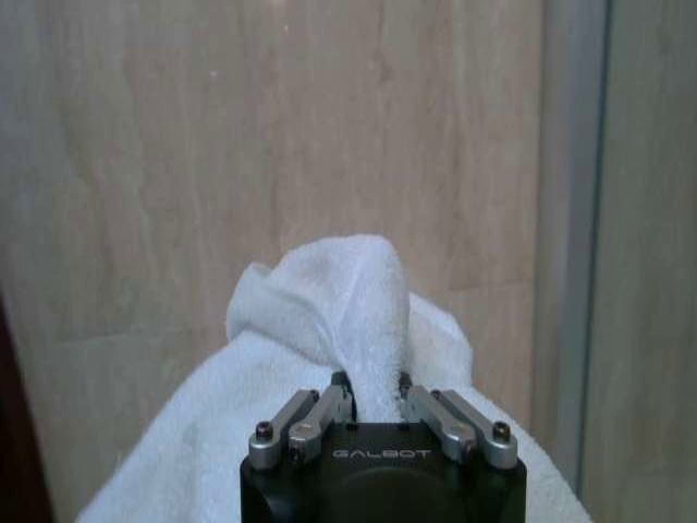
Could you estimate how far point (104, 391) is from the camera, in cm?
Around 33.6 cm.
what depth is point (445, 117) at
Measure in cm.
Depth: 31.4 cm.
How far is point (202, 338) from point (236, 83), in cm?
About 17.6 cm apart.
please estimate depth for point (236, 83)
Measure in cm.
30.1 cm.
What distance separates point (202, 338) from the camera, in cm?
Estimated at 33.3 cm.
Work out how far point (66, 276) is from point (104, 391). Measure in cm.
roughly 8.8 cm
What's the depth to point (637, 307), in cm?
Somewhere near 33.6 cm.
